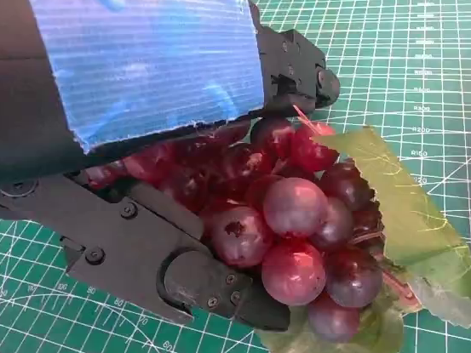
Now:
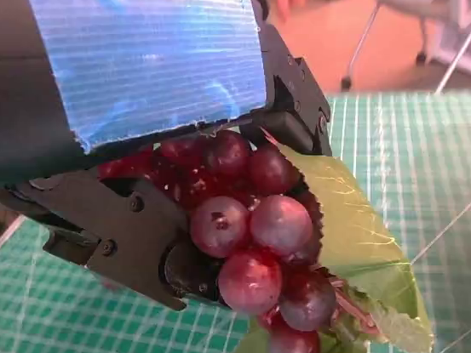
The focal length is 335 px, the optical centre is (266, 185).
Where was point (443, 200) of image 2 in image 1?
out of view
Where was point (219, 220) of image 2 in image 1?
moved
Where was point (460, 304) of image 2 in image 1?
out of view
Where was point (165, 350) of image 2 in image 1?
hidden
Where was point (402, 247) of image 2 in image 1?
[439, 157]
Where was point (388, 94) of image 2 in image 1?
out of view
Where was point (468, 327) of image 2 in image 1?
out of view
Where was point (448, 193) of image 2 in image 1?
out of view
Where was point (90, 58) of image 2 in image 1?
on the gripper
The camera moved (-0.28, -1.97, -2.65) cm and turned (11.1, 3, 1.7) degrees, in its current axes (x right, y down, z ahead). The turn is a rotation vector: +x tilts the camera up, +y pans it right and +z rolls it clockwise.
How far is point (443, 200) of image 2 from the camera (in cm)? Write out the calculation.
Match in image 1: out of view, so can't triangulate
Depth by eye: about 21.0 cm
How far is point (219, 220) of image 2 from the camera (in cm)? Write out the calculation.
Match in image 1: it moved, so can't triangulate
Depth by eye: about 8.7 cm
